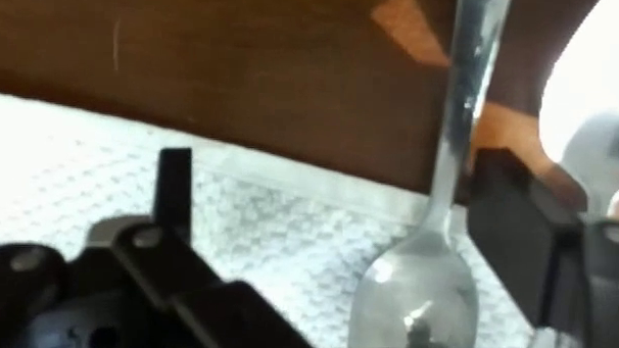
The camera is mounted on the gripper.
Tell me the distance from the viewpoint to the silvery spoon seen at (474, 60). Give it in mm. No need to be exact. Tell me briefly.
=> About 163 millimeters from the camera.
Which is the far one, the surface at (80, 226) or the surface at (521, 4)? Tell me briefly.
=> My answer is the surface at (80, 226).
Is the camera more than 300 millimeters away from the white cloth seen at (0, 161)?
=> No.
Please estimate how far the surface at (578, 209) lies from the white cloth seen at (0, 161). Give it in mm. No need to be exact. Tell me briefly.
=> About 137 millimeters, straight-line.
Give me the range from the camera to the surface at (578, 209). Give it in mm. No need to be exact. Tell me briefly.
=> It's roughly 183 millimeters from the lens.
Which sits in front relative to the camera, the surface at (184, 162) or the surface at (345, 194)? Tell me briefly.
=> The surface at (184, 162) is in front.
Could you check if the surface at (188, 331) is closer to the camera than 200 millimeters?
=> Yes.
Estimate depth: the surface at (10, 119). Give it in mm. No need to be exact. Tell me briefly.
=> It's roughly 171 millimeters from the lens.
